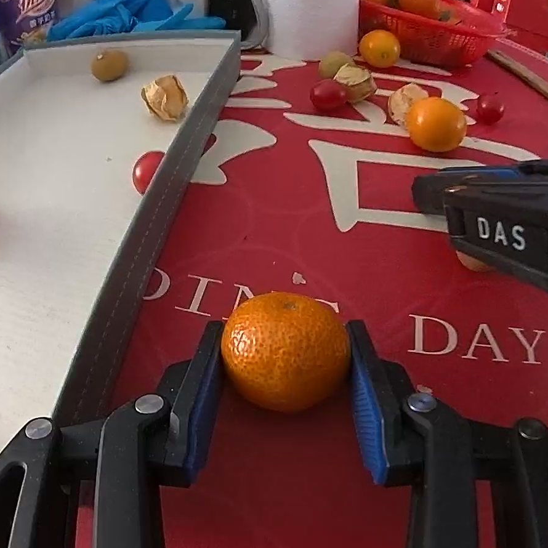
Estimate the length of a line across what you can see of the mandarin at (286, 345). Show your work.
True span ≈ 3.4 cm
Endpoints: (275, 412), (295, 293)
Span in pixels = √((295 − 275)² + (412 − 293)²) = 121 px
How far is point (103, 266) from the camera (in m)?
0.15
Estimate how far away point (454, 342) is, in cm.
13.3
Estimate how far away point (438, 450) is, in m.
0.06
